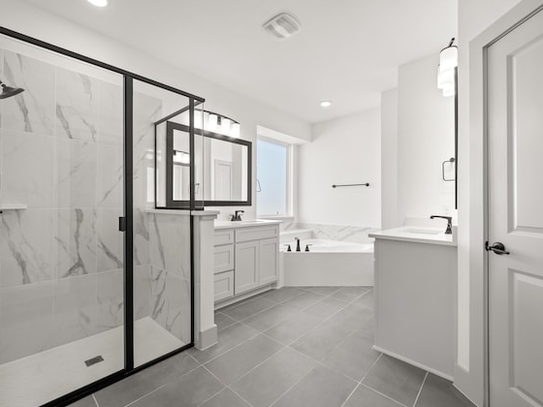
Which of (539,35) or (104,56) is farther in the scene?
(104,56)

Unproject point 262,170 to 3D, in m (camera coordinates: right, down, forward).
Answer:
(-0.16, -0.57, 4.22)

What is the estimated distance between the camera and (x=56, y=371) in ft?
5.26

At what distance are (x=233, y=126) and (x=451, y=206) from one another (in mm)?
2616

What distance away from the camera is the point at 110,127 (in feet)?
6.71

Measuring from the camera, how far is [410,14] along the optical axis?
198 centimetres

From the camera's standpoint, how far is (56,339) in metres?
1.86

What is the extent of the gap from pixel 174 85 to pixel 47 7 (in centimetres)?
106

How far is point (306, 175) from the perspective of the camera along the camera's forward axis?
15.8 ft

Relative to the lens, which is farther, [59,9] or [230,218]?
[230,218]

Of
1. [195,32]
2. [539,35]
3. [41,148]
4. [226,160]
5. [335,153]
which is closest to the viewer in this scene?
[539,35]

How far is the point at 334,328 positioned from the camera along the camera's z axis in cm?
220

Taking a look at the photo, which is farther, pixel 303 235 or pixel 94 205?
pixel 303 235

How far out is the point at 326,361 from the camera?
5.69ft

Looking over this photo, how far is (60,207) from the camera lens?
189 centimetres

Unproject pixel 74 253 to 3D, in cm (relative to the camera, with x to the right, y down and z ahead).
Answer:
(-156, 39, 195)

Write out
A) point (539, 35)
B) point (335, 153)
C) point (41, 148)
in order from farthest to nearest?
point (335, 153) → point (41, 148) → point (539, 35)

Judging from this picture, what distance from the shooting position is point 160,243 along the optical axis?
202 centimetres

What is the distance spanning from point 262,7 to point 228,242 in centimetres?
211

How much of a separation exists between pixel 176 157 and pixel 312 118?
116 inches

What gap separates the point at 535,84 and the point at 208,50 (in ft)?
7.94

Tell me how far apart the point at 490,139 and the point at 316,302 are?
214 centimetres

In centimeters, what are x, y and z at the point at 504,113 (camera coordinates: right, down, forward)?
(115, -44, 126)
